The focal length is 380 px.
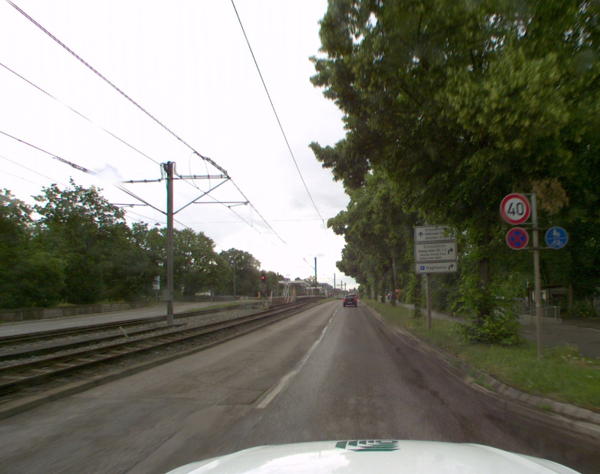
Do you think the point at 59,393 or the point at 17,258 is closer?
the point at 59,393

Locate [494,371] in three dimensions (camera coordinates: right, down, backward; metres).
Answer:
(3.29, 2.22, -5.78)

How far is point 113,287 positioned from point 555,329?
2199 inches

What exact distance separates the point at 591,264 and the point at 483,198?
2311cm

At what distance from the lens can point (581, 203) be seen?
1009 cm

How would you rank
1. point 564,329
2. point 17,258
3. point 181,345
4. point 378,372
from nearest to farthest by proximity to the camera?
1. point 378,372
2. point 181,345
3. point 564,329
4. point 17,258

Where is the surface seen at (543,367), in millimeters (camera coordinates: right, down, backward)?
(3929, 2044, -5400)

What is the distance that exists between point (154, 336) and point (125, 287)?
1735 inches

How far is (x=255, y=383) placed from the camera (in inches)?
269

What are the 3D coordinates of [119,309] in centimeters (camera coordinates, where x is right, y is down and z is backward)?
(-1776, 753, -4174)

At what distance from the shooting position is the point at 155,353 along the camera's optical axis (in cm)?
1013

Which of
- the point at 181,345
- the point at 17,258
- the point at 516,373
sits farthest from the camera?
the point at 17,258

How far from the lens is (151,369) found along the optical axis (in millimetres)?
8474

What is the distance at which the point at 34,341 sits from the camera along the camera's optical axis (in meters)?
13.8

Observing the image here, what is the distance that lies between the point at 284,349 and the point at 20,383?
597 cm

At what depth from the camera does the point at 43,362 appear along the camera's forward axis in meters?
9.21

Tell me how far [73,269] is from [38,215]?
1765 centimetres

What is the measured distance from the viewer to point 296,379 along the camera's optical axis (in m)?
7.15

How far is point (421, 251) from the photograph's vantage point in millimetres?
15212

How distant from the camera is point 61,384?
703 centimetres

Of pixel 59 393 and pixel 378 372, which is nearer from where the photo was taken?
pixel 59 393

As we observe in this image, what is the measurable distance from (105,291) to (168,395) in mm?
52784

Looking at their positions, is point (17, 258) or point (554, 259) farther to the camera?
point (17, 258)
